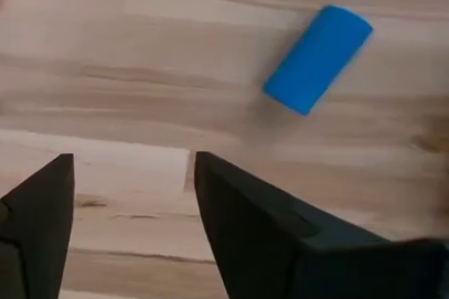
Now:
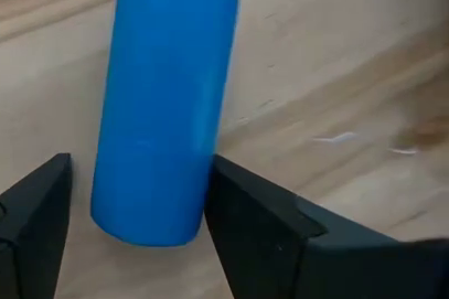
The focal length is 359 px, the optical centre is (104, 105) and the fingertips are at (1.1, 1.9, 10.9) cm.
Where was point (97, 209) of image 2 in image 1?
[269, 84]
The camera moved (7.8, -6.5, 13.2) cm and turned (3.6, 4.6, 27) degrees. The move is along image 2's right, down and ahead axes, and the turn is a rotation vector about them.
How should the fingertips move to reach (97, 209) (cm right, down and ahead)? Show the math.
Match in image 1: (269, 84)
Lens distortion: small
Without the rotation = (269, 84) rotated by (-3.6, -4.6, -27) degrees = (214, 43)
Shift in y = 43 - 209 = -166 px
Pixels from centre = 43 - 105 = -62 px
Depth = (focal length * move down - pixels from centre * move ahead) / shift = (359 * (-6.5) - (-62) * 13.2) / (-166) = (-2333.5 - (-818.4)) / (-166) = -1515.1 / (-166) = 9.1 cm
Right of the camera = (x - centre x) * depth / focal length = (97 - 104) * 9.1 / 359 = -0.2 cm
Down from the camera = (y - centre y) * depth / focal length = (209 - 105) * 9.1 / 359 = 2.6 cm
From the fingertips = (right, down, depth) - fingertips = (-0.2, 2.6, 9.1) - (1.1, 1.9, 10.9) = (-1.3, 0.7, -1.8) cm
Is that point where the fingertips would close? yes
